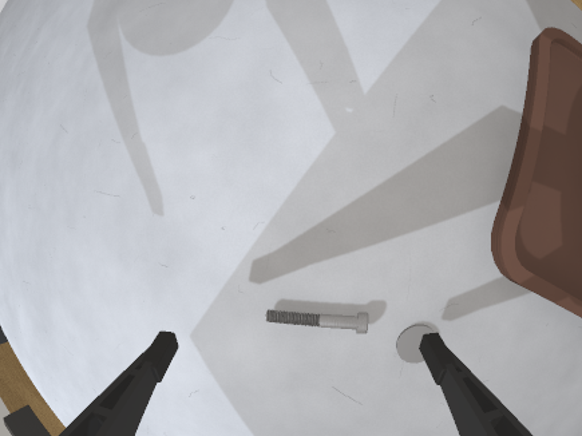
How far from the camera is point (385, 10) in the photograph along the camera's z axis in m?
0.11

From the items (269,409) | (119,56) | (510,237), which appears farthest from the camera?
(119,56)

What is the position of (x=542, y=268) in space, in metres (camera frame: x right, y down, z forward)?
(0.116, 0.022, 0.093)

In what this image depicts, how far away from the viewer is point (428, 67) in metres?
0.11

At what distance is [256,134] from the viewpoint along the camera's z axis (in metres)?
0.12

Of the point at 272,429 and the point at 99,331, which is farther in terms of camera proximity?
the point at 99,331

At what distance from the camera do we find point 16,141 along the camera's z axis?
185 mm

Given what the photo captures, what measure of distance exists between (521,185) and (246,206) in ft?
0.40

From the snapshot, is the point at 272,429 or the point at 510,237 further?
the point at 272,429

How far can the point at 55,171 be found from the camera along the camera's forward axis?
0.16 metres

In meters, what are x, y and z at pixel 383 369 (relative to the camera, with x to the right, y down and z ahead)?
(0.043, 0.070, 0.113)

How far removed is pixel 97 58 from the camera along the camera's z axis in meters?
0.15

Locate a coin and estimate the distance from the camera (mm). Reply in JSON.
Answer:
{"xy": [411, 343], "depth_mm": 109}

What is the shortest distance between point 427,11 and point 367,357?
0.566 ft

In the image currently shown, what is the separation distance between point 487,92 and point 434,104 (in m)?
0.03

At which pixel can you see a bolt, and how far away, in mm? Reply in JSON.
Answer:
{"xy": [320, 320], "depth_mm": 112}

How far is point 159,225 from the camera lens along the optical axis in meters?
0.14

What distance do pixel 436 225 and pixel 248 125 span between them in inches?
3.73

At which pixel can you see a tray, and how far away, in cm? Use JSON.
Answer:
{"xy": [578, 195], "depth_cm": 8.7}

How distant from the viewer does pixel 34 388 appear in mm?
1365
